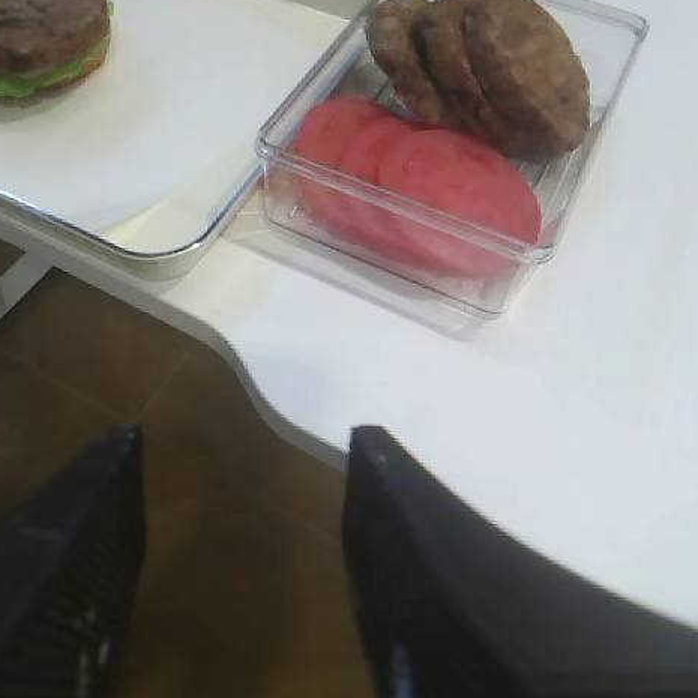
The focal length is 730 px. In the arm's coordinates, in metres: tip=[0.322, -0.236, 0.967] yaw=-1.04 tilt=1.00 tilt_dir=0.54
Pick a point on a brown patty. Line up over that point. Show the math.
Brown patty: at (2, 32)
Spot straight below the gripper: (251, 664)
Gap right in the picture ≈ -0.122 m
Gap up in the picture ≈ 0.284 m
Picture right, in the arm's axes = (cos(yaw), sin(yaw)) = (cos(-1.04), sin(-1.04)) = (0.506, -0.862)
Picture up, in the arm's axes = (-sin(yaw), cos(yaw)) = (0.862, 0.506)
Move = gap right * picture right + gap up * picture up = -0.122 * (0.506, -0.862) + 0.284 * (0.862, 0.506) = (0.183, 0.249) m
Target = tip + move = (0.322, -0.236) + (0.183, 0.249) = (0.505, 0.013) m
Length of the move = sqrt(0.183^2 + 0.249^2) = 0.309 m
Lined up before the move (within 0.02 m)? 0.309 >= 0.02, so no
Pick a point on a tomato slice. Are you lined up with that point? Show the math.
Tomato slice: at (446, 170)
Spot straight below the gripper: (251, 664)
Gap right in the picture ≈ 0.091 m
Gap up in the picture ≈ 0.204 m
Picture right, in the arm's axes = (cos(yaw), sin(yaw)) = (cos(-1.04), sin(-1.04)) = (0.506, -0.862)
Picture up, in the arm's axes = (-sin(yaw), cos(yaw)) = (0.862, 0.506)
Move = gap right * picture right + gap up * picture up = 0.091 * (0.506, -0.862) + 0.204 * (0.862, 0.506) = (0.222, 0.025) m
Target = tip + move = (0.322, -0.236) + (0.222, 0.025) = (0.544, -0.211) m
Length of the move = sqrt(0.222^2 + 0.025^2) = 0.223 m
Lined up (within 0.02 m)? 0.223 >= 0.02, so no
